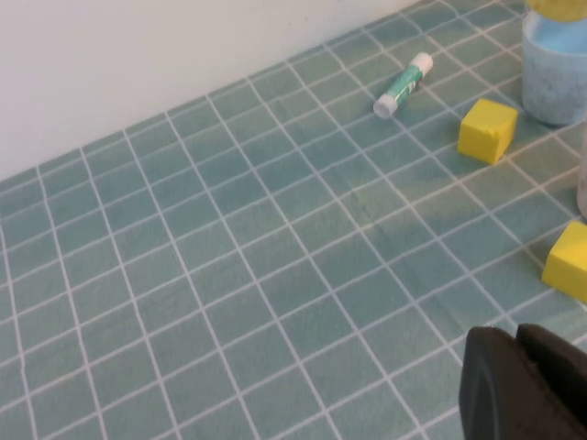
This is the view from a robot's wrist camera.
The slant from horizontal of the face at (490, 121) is 1 degree.
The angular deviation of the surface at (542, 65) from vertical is 10 degrees.
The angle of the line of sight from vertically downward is 40 degrees.
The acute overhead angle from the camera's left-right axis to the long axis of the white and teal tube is 49 degrees.
